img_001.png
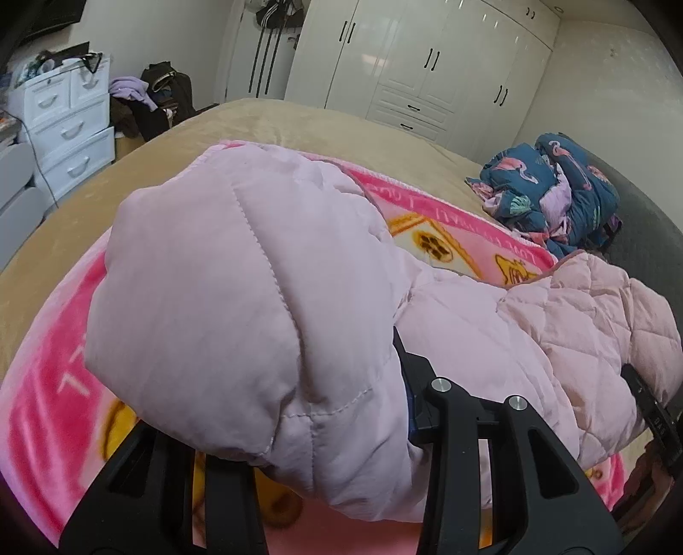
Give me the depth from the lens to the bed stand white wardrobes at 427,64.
5.8 feet
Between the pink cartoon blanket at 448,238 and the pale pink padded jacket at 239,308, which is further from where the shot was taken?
The pink cartoon blanket
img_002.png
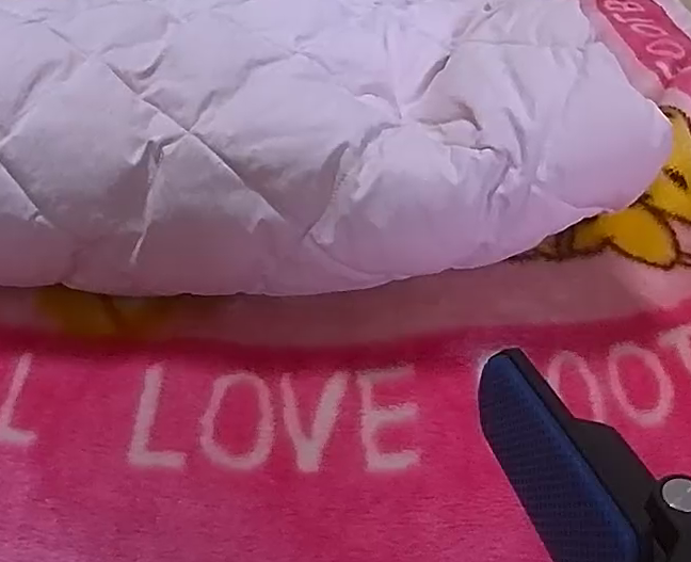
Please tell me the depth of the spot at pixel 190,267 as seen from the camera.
0.9 feet
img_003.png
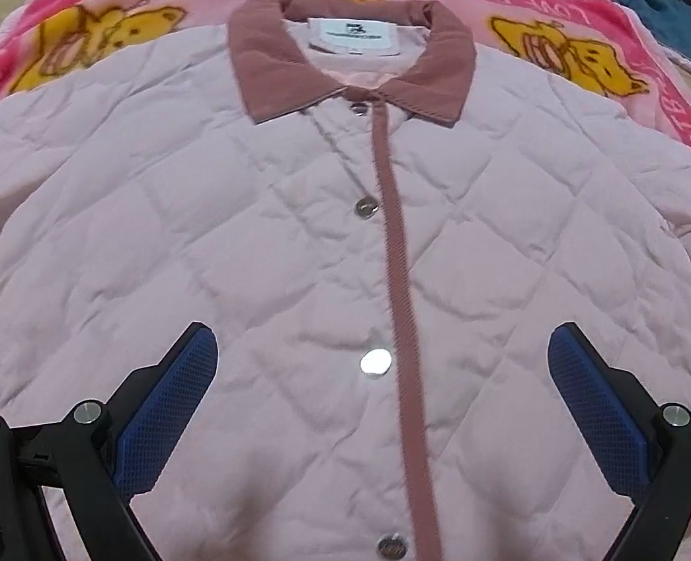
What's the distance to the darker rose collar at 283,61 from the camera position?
1.0 feet
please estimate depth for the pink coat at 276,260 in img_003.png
0.8 feet
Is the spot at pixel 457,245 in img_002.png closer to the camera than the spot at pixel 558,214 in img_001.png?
Yep
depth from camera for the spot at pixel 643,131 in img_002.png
0.8 feet
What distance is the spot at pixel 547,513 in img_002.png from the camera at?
0.3 feet
